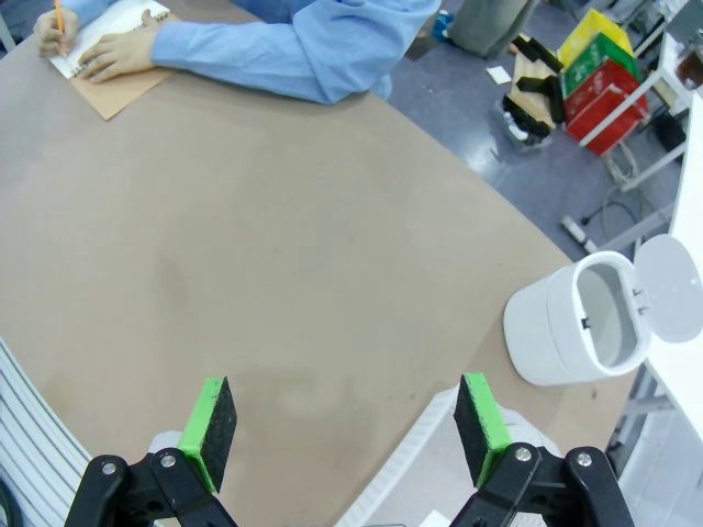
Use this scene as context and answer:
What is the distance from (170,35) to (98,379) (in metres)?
0.458

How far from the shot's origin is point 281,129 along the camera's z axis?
19.59 inches

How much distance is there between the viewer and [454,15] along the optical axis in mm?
1926

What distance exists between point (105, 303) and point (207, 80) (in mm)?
337

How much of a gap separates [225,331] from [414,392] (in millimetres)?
218

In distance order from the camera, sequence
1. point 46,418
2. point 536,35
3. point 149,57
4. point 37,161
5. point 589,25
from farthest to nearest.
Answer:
point 536,35, point 589,25, point 149,57, point 37,161, point 46,418

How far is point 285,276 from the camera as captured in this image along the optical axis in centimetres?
44.2

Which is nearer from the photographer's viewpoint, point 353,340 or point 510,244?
point 353,340

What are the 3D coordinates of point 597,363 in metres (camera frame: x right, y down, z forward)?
(0.242, 0.088, 0.336)

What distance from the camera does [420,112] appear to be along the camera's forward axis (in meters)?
1.701

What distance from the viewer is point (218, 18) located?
21.30 inches

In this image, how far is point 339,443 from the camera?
0.399 m

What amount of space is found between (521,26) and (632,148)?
1098 mm

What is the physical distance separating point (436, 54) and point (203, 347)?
6.572 feet

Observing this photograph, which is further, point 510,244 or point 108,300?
point 510,244

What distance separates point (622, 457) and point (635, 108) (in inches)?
65.02

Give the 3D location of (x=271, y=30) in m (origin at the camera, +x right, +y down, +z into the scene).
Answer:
(-0.107, -0.326, 0.456)

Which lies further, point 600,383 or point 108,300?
point 600,383

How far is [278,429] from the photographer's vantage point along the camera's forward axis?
1.283 feet

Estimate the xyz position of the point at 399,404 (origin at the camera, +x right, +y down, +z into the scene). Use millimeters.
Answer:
(52, 144, 424)

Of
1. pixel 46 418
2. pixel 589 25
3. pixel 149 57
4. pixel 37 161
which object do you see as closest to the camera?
pixel 46 418

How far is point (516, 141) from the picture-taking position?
1.778 m

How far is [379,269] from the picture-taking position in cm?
46.6
